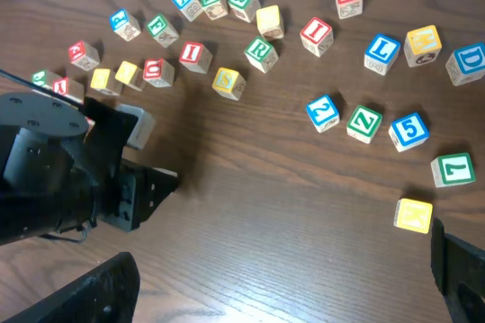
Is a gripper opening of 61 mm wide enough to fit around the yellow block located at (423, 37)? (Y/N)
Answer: Y
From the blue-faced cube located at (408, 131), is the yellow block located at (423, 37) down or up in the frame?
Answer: Up
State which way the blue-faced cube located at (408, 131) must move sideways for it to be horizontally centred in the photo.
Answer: Left
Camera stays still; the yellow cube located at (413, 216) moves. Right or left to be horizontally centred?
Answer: Left
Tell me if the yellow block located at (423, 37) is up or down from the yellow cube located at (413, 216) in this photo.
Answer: Up
